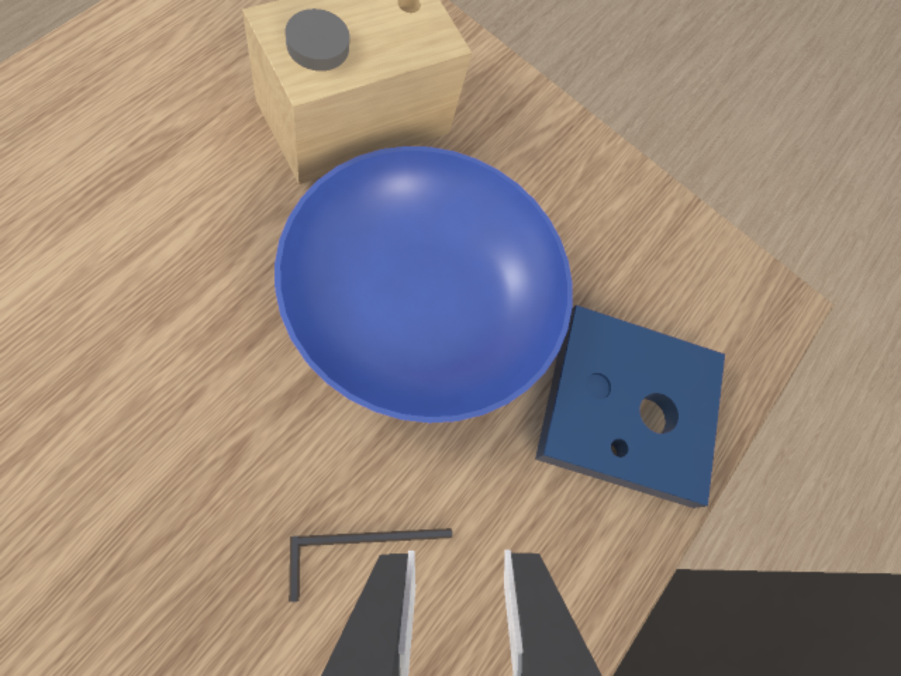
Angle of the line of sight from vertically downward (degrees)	22 degrees
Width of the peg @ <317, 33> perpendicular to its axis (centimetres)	3.3 cm
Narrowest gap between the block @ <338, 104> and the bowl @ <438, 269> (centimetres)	1.7 cm
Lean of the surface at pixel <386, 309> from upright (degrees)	90 degrees
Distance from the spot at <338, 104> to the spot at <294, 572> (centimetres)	24.6 cm
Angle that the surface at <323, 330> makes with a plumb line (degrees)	52 degrees
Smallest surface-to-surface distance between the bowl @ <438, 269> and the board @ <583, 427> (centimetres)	1.7 cm
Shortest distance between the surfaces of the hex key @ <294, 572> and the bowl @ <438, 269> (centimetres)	6.0 cm
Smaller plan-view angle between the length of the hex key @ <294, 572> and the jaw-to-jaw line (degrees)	3 degrees
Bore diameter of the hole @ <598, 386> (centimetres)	1.6 cm
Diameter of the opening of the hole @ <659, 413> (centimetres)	2.4 cm
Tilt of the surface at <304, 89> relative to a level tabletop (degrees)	0 degrees
